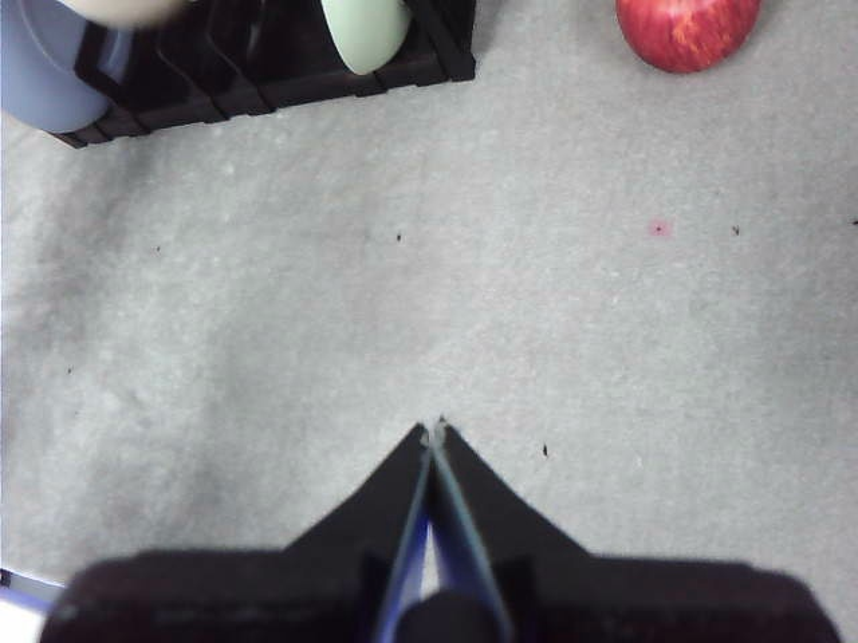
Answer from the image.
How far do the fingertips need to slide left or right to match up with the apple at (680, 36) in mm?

120 mm to the right

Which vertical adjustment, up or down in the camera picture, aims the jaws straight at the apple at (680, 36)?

up

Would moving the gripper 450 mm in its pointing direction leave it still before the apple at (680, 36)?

no

